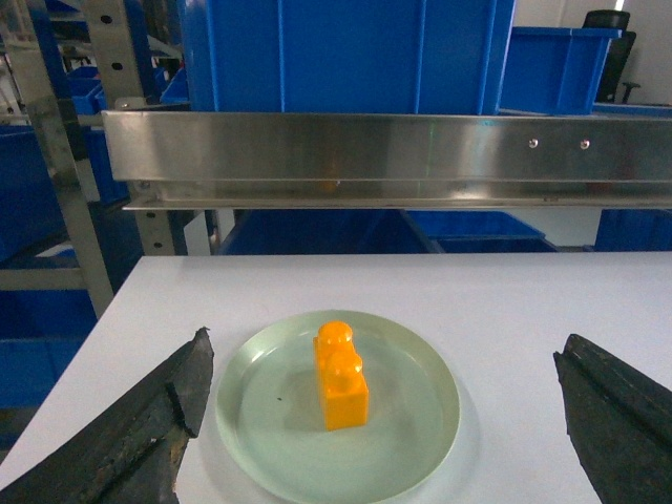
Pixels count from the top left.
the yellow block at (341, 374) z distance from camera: 0.283m
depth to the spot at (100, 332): 0.397m
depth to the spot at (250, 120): 0.422m
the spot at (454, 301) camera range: 0.457m
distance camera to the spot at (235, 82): 0.413m
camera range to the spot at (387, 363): 0.362m
